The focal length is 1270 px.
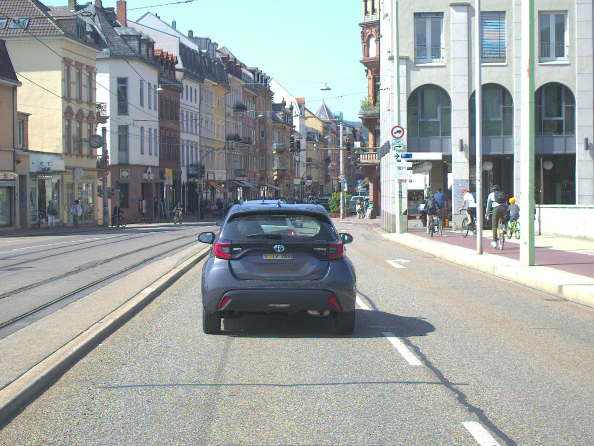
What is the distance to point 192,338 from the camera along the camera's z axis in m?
14.3

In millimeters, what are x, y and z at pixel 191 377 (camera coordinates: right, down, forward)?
(-923, 1338, 11114)

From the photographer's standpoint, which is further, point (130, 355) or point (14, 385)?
point (130, 355)

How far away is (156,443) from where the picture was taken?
8.08m

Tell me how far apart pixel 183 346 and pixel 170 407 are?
393cm

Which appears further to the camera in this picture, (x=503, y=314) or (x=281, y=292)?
(x=503, y=314)

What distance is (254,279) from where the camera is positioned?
1389cm

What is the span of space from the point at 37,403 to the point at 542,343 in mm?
6430

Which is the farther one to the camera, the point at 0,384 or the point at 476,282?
the point at 476,282

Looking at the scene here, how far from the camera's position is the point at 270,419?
29.3 ft

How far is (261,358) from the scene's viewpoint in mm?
12417

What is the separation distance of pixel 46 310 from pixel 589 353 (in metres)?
7.60

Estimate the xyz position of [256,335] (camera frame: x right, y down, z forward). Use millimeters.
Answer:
(-461, 1264, 14404)

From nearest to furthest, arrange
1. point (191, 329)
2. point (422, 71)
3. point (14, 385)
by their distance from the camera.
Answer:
point (14, 385) < point (191, 329) < point (422, 71)

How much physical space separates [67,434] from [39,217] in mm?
66781

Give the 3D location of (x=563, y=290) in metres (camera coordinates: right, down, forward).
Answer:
(4.41, 1.12, 21.17)

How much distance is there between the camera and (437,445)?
317 inches

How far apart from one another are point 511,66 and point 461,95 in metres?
2.63

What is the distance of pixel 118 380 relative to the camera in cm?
1089

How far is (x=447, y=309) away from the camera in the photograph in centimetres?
1834

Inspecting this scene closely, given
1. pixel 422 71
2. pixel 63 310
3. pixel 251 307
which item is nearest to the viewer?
pixel 251 307

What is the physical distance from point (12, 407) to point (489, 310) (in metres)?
10.7

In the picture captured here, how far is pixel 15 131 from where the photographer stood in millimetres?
69748
